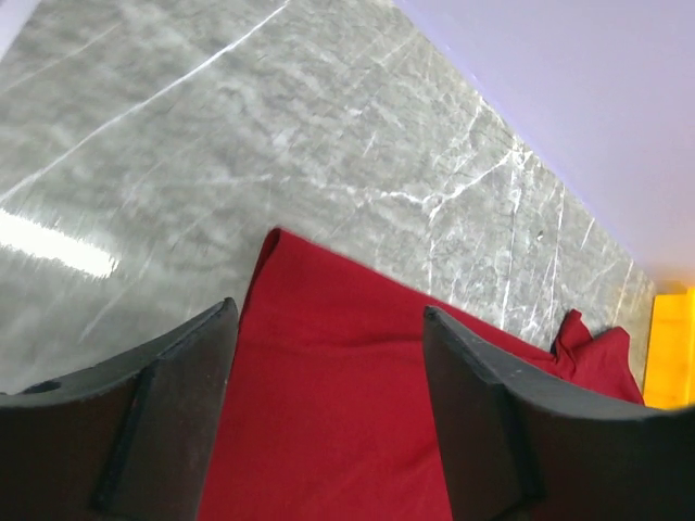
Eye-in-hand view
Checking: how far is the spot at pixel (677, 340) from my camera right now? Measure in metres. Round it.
0.69 m
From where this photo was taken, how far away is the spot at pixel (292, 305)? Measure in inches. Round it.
12 in
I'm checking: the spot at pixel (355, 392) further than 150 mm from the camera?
yep
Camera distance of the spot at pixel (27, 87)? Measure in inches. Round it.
9 in
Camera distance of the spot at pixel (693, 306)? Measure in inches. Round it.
27 in
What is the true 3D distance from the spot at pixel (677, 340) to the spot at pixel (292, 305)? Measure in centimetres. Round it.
70 cm
